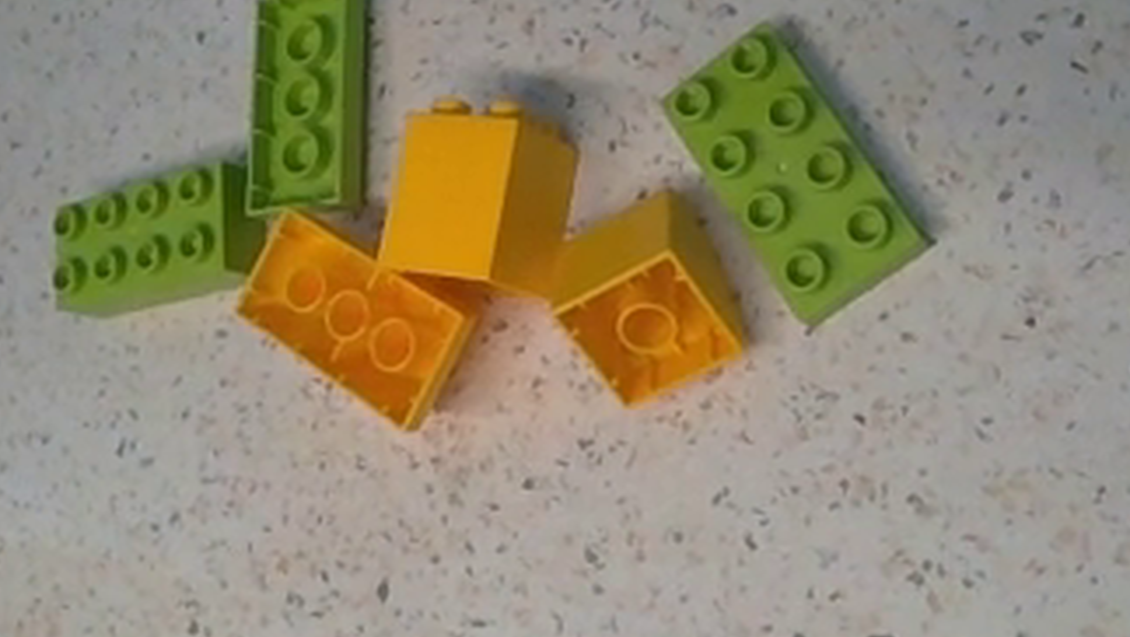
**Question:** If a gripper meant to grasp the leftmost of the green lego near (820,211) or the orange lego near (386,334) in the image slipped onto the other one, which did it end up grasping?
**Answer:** the green lego

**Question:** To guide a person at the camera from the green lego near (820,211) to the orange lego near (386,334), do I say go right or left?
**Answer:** left

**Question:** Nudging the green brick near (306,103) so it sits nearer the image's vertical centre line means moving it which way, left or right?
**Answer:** right

